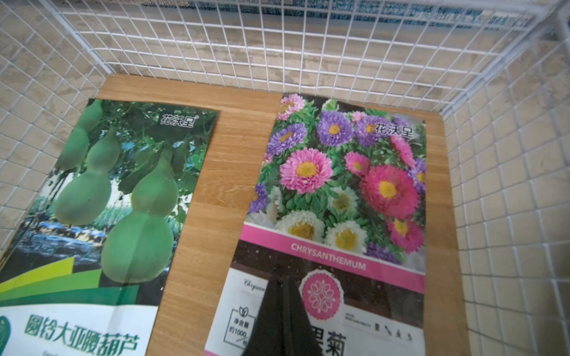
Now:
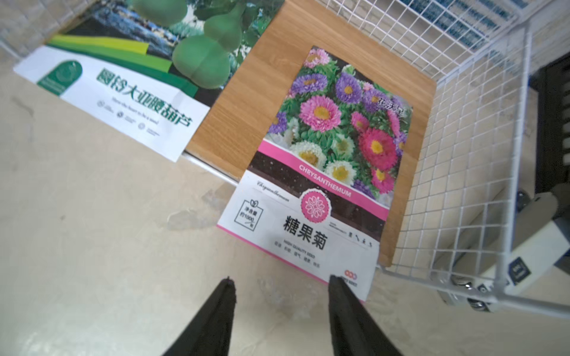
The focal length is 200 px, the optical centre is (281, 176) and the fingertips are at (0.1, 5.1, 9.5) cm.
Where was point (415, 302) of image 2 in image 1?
out of view
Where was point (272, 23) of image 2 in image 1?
[210, 147]
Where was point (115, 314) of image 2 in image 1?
out of view
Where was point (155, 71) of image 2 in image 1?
[84, 292]
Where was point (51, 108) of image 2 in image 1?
out of view
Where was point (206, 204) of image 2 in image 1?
out of view
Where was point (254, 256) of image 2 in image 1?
out of view
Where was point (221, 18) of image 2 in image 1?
[148, 179]
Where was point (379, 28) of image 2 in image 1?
[343, 74]
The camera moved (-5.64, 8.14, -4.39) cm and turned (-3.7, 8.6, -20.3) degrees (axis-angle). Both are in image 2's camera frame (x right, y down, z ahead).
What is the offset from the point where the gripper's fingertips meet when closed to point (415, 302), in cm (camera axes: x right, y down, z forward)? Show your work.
Same point in image 1: out of view, so can't triangulate
Depth by eye: about 16.9 cm
Right of the camera: about 11.3 cm
Down from the camera: about 10.0 cm
From the fingertips = (right, down, depth) - fingertips = (11.3, 10.0, 16.9) - (0.1, 5.1, 9.5) = (11.2, 4.9, 7.4) cm
Would the fingertips close on that exact spot? no
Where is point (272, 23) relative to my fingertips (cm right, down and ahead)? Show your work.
Same point in image 1: (210, 147)
Lens distortion: small
Without the rotation = (210, 147) rotated by (3.7, -8.6, 20.3) degrees = (192, 101)
Parallax in x = 192 - 272 = -80 px
Pixels from centre = 192 - 281 = -89 px
Depth = (focal length * move right - pixels from centre * move ahead) / parallax = (200 * (-5.64) - (-89) * (-4.39)) / (-80) = (-1128 - 390.71) / (-80) = -1518.71 / (-80) = 19.0 cm
Right of the camera: about -0.9 cm
Down from the camera: about -13.6 cm
From the fingertips = (right, down, depth) - fingertips = (-0.9, -13.6, 19.0) - (0.1, 5.1, 9.5) = (-1.0, -18.7, 9.5) cm
Would the fingertips close on that exact spot? no
